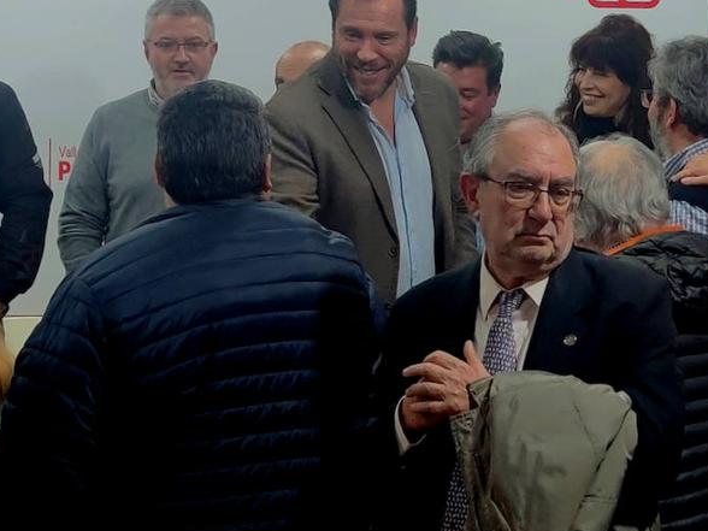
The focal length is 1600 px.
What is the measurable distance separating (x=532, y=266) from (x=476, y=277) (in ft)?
0.40

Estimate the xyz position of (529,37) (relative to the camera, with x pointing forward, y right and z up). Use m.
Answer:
(5.36, 0.58, 0.76)

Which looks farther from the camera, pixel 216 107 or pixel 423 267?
pixel 423 267

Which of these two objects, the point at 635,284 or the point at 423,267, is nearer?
the point at 635,284

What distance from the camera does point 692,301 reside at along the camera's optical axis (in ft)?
8.50

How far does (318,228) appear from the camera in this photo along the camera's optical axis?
243 cm

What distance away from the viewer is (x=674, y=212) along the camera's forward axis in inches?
122

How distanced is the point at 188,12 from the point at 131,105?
1.02 feet

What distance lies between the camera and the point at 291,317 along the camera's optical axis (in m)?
2.34

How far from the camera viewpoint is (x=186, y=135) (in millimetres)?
2344

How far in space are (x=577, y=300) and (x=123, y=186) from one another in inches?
92.4

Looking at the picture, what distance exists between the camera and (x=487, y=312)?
8.17ft

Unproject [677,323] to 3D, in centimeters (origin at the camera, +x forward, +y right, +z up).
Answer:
(262, 53, -9)

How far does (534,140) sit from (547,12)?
297 centimetres

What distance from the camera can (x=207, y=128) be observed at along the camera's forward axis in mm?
2342

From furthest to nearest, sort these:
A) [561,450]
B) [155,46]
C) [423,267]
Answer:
[155,46] > [423,267] > [561,450]

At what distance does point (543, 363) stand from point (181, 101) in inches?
26.1

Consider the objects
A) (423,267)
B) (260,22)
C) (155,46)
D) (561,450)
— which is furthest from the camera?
(260,22)

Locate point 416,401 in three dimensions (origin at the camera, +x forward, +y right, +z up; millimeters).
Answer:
(2332, 91, -199)

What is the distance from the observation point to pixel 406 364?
2530 millimetres

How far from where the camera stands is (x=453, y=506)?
7.82ft

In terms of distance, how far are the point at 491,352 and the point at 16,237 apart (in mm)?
2596

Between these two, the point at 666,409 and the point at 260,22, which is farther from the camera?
the point at 260,22
